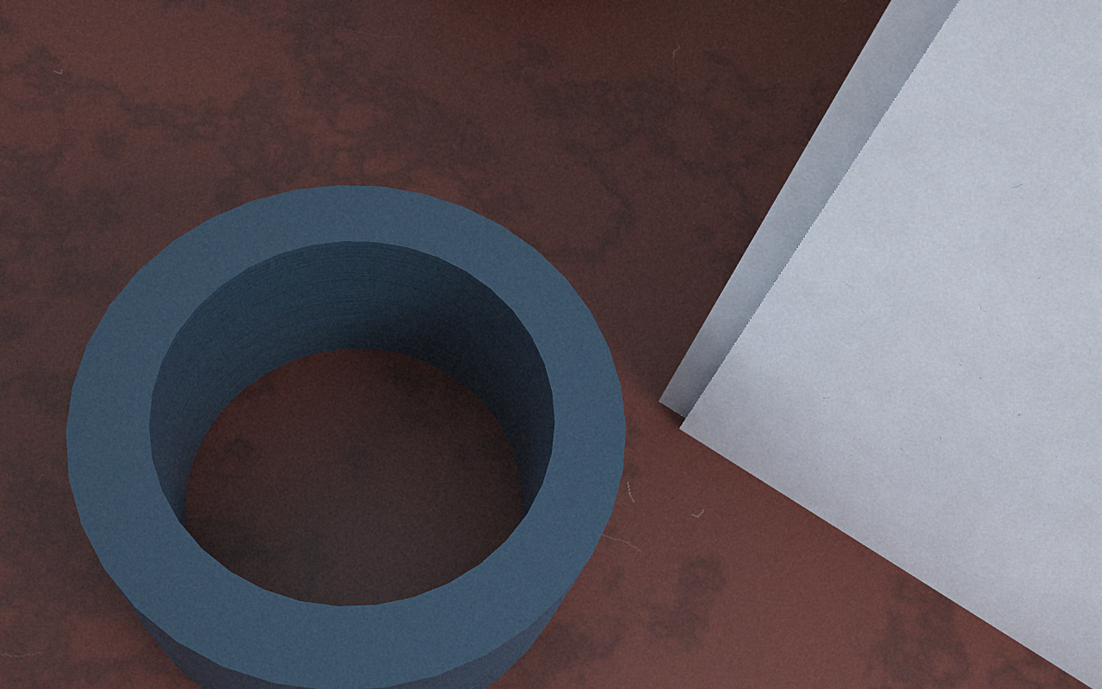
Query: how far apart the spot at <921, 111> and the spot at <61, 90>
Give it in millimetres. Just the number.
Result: 227
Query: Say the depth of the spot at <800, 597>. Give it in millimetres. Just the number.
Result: 253
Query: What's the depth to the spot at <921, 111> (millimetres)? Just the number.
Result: 161
